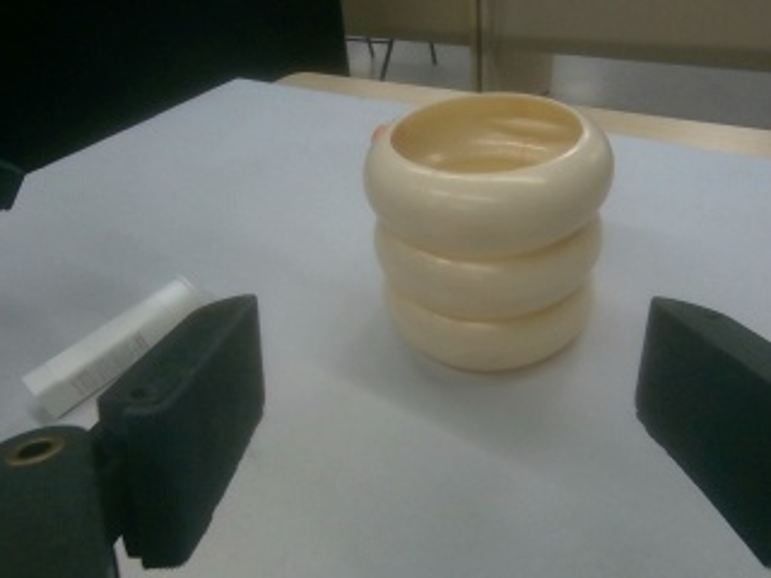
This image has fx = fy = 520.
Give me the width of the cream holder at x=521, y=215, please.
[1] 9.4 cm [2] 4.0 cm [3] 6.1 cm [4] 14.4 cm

1

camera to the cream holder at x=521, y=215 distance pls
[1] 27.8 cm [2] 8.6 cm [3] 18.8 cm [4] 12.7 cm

3

